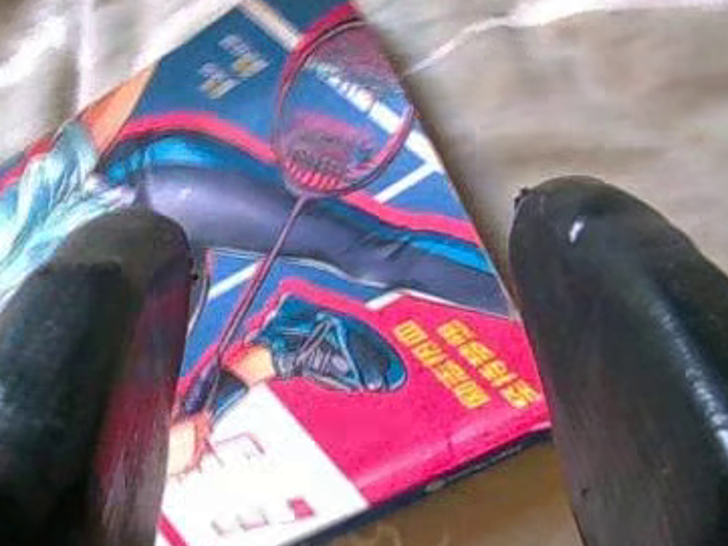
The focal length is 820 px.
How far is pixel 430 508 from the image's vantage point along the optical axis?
7.14 inches

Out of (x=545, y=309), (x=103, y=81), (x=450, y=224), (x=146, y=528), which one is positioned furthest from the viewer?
(x=103, y=81)

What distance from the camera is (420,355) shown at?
0.180 meters

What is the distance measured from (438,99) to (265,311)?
70 mm

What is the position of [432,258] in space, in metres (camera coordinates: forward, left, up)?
(0.187, -0.015, 0.003)

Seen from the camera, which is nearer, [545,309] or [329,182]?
[545,309]

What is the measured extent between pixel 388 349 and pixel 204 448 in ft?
0.164

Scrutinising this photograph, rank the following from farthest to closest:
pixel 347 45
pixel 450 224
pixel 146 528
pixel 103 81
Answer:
pixel 103 81 > pixel 347 45 > pixel 450 224 > pixel 146 528

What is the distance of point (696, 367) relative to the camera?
0.202ft

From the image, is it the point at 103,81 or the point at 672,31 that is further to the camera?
the point at 103,81

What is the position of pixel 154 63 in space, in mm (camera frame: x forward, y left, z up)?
(235, 60, 60)

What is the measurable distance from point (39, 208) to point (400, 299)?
11.6cm

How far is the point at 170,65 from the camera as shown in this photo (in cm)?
23.3

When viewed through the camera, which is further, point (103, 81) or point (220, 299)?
point (103, 81)

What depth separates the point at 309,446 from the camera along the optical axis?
7.11 inches

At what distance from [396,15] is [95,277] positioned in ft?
0.559

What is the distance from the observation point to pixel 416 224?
7.54 inches

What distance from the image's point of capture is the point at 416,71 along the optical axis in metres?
0.214

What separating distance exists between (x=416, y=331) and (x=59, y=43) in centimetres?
16.0

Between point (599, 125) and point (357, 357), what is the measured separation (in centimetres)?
7.9

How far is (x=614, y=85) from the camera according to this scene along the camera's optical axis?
0.196 m

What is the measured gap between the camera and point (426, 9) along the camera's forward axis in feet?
0.722

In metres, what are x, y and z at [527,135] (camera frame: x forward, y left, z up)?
(0.198, -0.039, 0.033)
